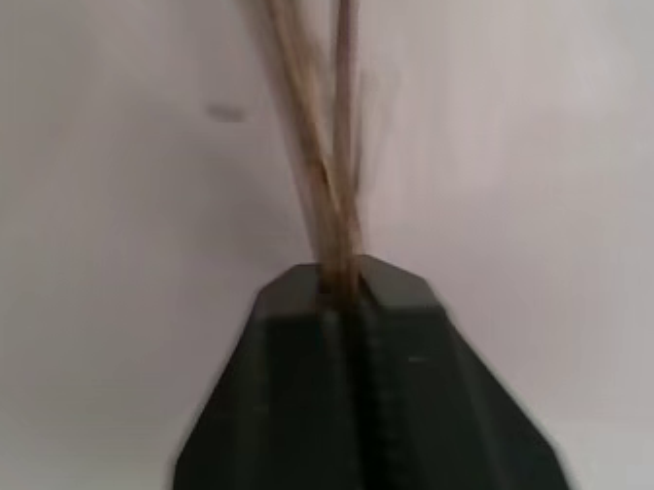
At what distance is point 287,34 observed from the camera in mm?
101

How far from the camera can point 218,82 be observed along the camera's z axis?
10.7 centimetres

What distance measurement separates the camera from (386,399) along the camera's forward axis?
70 millimetres

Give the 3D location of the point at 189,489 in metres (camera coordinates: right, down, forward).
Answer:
(-0.012, 0.020, 0.064)

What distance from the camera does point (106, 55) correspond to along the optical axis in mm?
109

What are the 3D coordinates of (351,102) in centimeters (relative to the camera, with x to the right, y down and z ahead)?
(0.3, -2.0, 10.6)

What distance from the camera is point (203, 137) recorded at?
0.11 metres

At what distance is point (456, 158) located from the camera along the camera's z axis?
114 millimetres

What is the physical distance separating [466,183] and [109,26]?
0.188ft

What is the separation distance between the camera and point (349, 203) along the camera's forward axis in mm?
108

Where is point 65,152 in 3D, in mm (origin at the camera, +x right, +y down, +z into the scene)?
(-39, -14, 110)

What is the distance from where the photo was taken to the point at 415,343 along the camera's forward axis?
0.246 feet

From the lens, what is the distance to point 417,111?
0.11 metres

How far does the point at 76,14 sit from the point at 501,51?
0.203 feet

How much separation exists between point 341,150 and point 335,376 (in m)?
0.04
